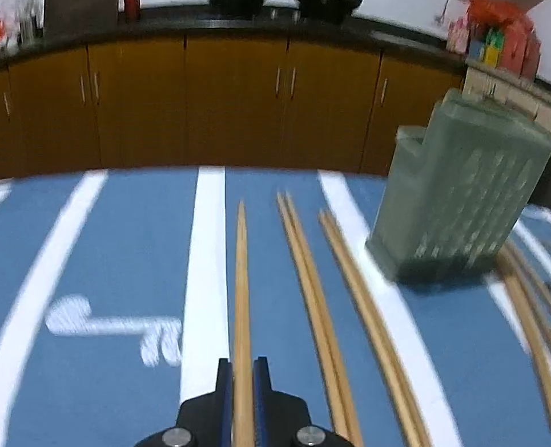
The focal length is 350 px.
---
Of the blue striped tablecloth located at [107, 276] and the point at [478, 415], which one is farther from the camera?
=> That would be the blue striped tablecloth located at [107, 276].
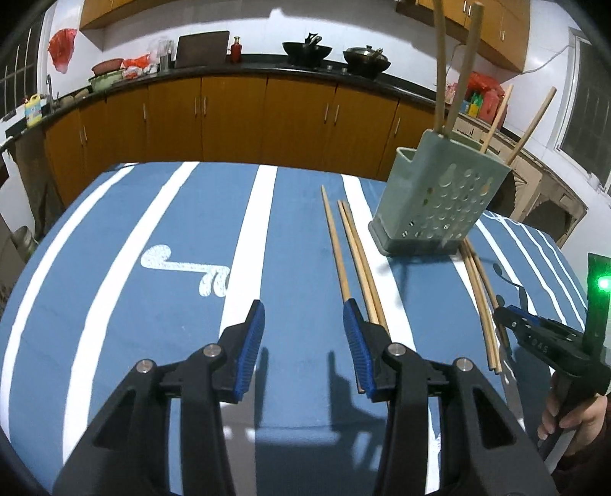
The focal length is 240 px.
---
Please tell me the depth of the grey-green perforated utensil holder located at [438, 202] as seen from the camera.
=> Around 20.2 cm.
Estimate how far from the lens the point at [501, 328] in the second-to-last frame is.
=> The depth is 23.3 cm.
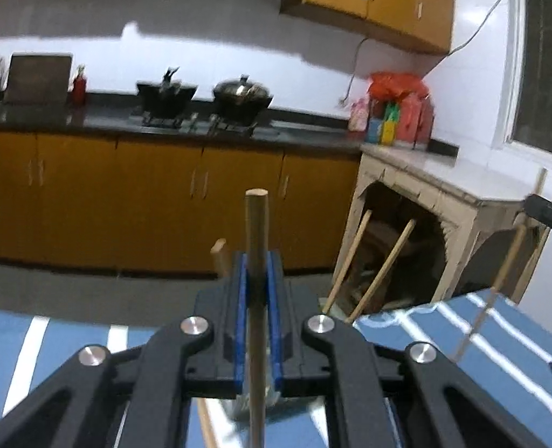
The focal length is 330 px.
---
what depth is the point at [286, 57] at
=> About 183.9 cm.
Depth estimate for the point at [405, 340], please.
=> I'd estimate 55.8 cm.
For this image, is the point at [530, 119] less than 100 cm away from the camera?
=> No.
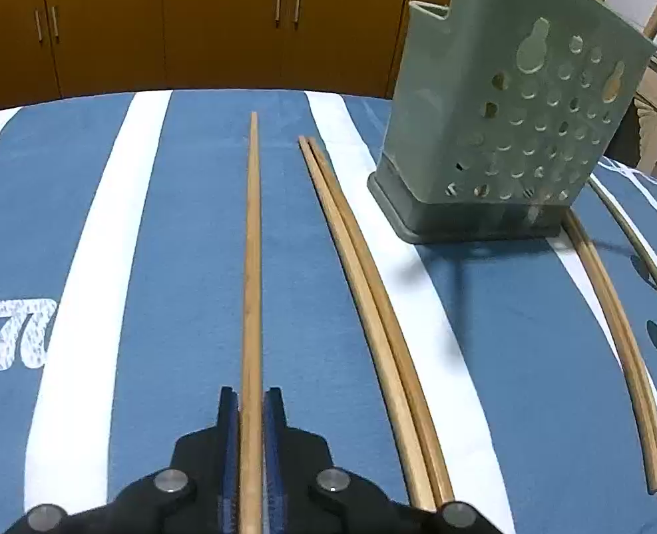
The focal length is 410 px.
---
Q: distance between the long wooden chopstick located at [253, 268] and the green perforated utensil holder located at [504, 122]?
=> ~12.6 cm
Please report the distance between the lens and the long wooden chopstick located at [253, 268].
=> I'd estimate 16.2 cm.
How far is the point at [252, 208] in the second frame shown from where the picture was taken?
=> Roughly 27.1 cm.
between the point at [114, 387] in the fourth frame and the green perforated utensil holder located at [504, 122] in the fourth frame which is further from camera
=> The green perforated utensil holder located at [504, 122] in the fourth frame is deeper.
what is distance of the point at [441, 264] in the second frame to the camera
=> Maybe 25.2 cm.
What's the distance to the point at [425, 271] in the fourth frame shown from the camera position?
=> That's 18.6 cm.
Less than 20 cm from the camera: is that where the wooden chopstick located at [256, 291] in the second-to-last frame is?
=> Yes.
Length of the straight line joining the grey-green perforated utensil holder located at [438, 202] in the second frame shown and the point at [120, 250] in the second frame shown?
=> They're about 33.2 cm apart.
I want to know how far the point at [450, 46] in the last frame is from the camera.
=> 13.9 cm, roughly.
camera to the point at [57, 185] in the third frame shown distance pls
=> Somewhere near 121.5 cm.
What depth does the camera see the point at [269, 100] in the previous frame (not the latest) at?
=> Depth: 157.8 cm.
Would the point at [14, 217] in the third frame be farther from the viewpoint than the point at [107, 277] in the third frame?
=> No.
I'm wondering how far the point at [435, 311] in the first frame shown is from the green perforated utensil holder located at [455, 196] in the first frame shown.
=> Approximately 8.7 cm.
